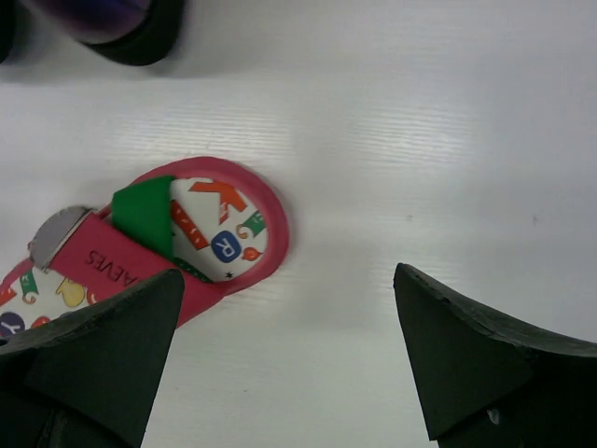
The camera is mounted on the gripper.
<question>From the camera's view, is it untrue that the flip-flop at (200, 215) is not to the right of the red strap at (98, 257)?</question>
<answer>yes</answer>
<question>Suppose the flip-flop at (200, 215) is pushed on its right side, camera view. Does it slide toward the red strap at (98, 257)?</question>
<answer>yes</answer>
